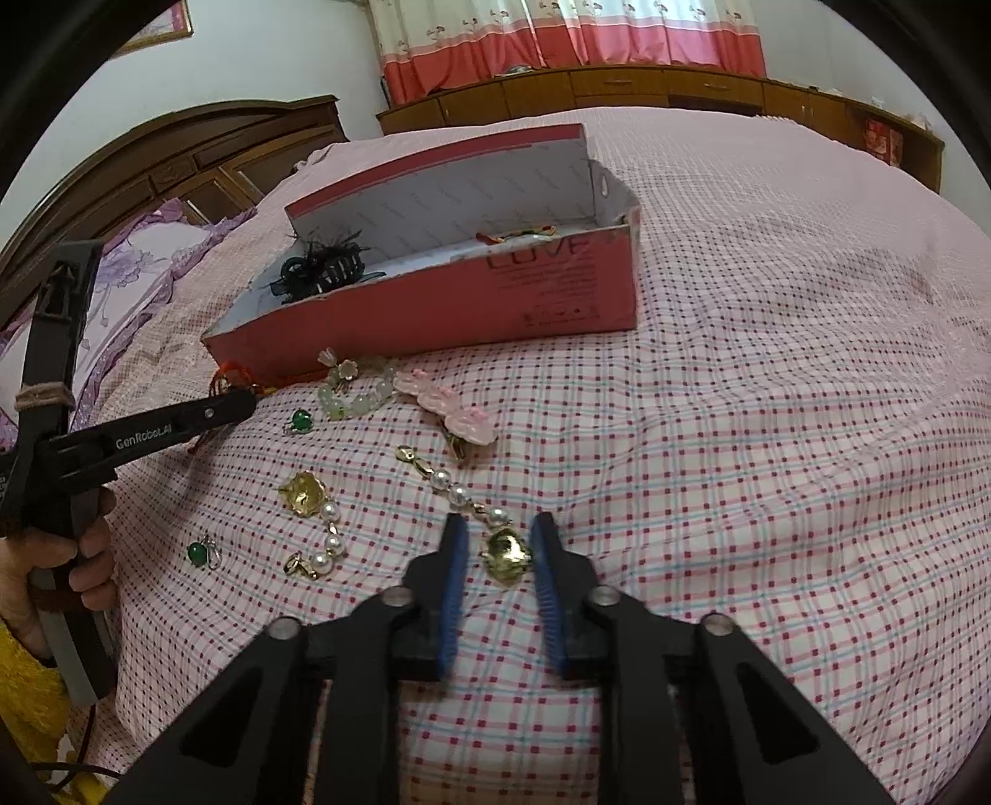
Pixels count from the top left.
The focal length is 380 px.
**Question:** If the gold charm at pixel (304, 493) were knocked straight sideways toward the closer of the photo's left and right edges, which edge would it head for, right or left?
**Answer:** left

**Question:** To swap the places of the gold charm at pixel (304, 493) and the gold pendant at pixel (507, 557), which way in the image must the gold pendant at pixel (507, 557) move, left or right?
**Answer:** left

